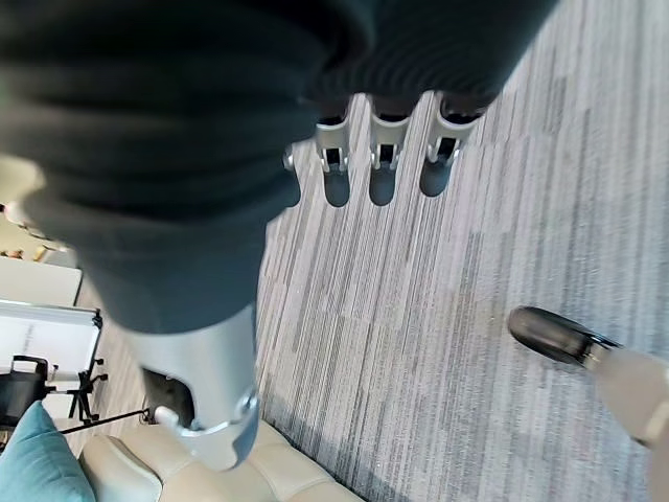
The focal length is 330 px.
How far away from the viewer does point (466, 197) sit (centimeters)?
Close to 70.0cm.
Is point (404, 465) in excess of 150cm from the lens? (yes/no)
no
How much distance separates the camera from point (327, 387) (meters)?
Somewhere near 0.868m.
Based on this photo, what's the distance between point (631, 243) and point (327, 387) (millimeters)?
Straight line: 682mm.
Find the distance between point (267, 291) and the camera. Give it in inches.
Somewhere near 45.6in.
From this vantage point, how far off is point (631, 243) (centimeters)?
Its depth is about 49.5cm.
